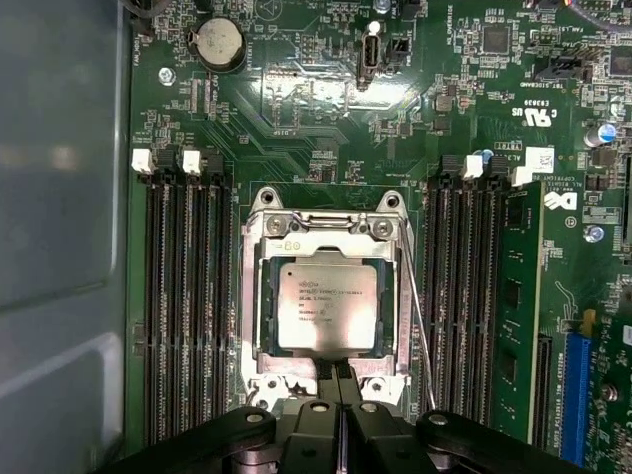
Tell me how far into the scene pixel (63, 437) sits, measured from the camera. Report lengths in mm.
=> ~147 mm
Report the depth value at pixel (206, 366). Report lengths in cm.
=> ~18.0 cm
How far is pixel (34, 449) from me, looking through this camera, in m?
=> ~0.132 m
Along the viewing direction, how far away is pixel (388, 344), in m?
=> ~0.178 m
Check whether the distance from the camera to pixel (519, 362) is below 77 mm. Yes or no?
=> No
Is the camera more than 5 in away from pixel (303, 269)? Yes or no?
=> Yes
